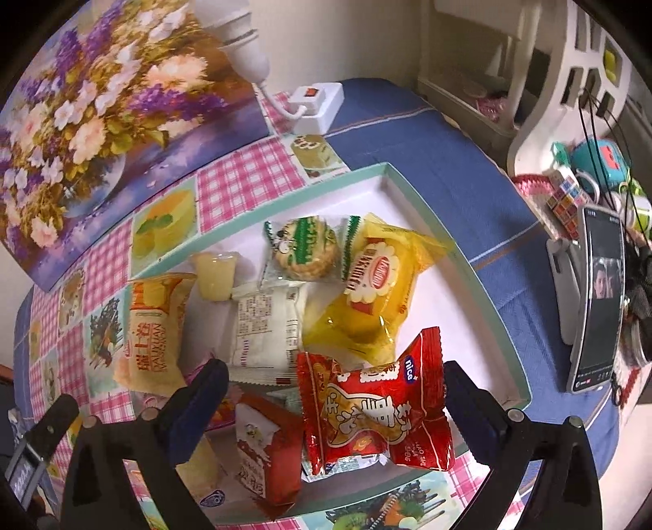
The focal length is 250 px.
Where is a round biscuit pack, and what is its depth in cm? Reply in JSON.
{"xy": [303, 248], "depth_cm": 18.9}
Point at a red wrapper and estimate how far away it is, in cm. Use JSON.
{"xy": [375, 403], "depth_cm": 10.5}
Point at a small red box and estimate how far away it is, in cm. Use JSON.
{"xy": [265, 448], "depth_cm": 11.3}
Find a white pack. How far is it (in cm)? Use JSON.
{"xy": [265, 326], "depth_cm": 16.7}
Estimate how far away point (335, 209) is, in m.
0.23
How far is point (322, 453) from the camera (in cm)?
10.5
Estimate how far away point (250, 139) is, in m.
0.29
